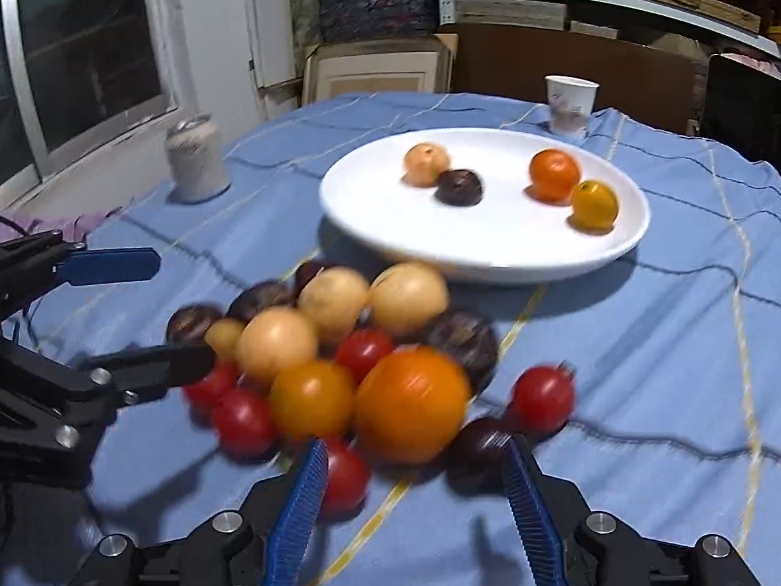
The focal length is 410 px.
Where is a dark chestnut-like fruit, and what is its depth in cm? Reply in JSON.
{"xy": [460, 186], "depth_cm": 30.5}
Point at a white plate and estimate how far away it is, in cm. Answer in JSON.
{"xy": [505, 240], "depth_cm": 27.8}
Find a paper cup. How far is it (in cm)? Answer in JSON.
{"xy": [571, 99], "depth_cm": 44.7}
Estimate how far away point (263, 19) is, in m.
1.15
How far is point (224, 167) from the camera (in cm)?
39.2
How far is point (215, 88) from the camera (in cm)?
116.1
